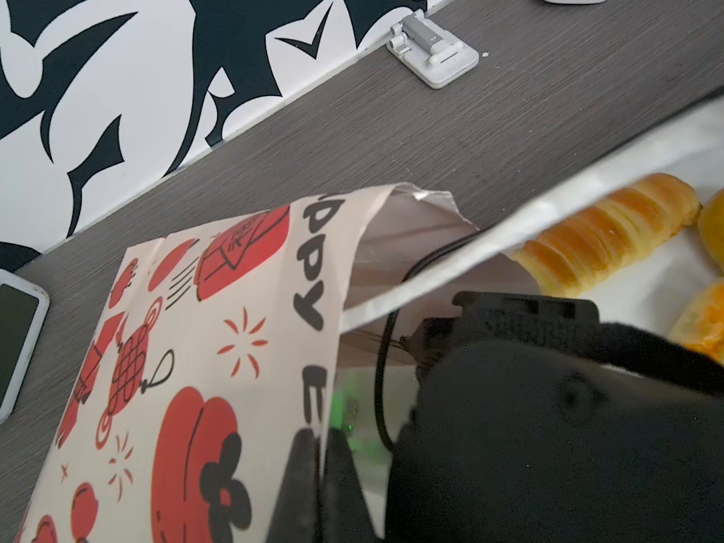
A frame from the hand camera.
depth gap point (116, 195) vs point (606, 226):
14.9cm
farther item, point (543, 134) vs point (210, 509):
point (543, 134)
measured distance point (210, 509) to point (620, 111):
46.9cm
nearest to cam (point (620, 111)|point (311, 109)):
point (620, 111)
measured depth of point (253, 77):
46.9cm
